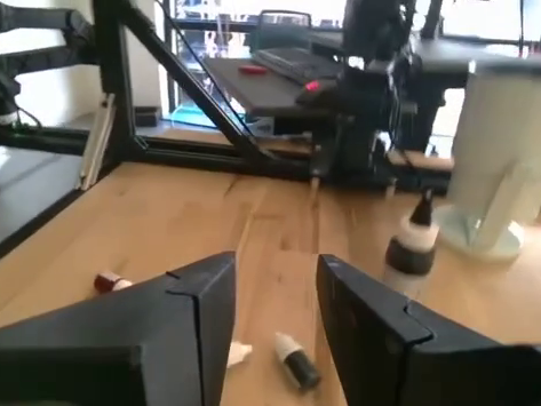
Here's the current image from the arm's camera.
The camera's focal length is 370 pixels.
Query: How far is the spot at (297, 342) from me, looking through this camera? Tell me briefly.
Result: The estimated depth of the spot at (297, 342) from the camera is 0.299 m.
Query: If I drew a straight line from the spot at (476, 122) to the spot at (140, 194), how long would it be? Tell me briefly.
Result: From the spot at (476, 122) to the spot at (140, 194) it is 0.407 m.
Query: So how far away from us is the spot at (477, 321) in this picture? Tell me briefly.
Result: The depth of the spot at (477, 321) is 0.337 m.
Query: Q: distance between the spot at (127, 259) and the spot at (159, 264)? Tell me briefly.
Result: The spot at (127, 259) and the spot at (159, 264) sit about 0.036 m from each other.
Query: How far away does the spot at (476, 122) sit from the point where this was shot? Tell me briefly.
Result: The depth of the spot at (476, 122) is 0.386 m.
